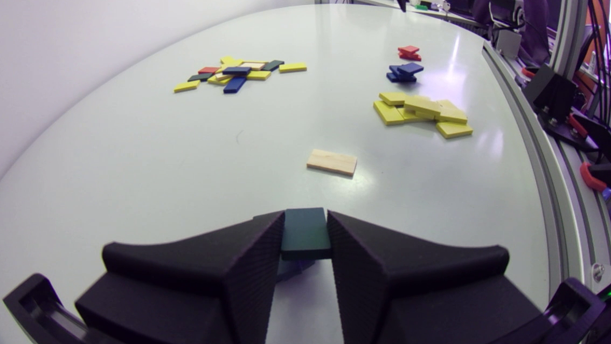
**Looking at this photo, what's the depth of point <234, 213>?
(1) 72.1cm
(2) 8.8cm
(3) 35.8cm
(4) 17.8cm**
(4) 17.8cm

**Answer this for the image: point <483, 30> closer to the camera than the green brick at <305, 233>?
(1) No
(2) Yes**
(1) No

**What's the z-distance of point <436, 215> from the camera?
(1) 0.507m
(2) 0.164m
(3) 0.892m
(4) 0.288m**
(2) 0.164m

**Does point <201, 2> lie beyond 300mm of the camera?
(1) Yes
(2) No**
(1) Yes

